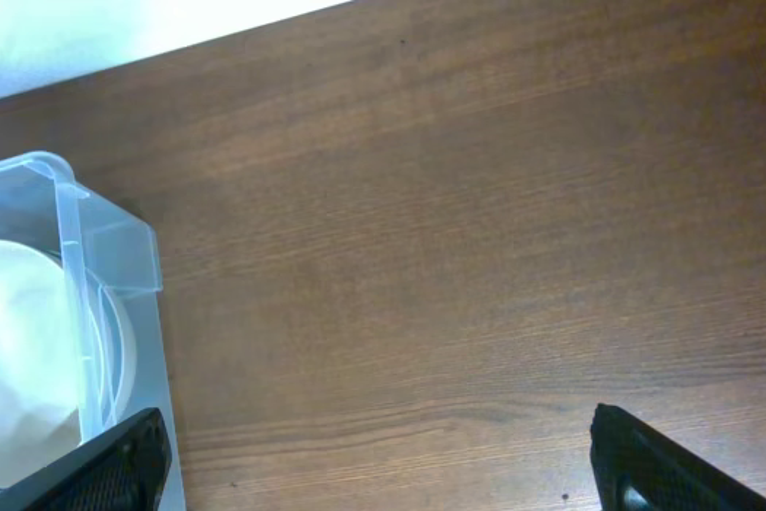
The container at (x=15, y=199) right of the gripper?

No

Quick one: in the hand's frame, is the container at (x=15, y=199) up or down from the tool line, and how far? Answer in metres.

0.04 down

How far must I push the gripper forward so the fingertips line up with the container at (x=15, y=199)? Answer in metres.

0.29

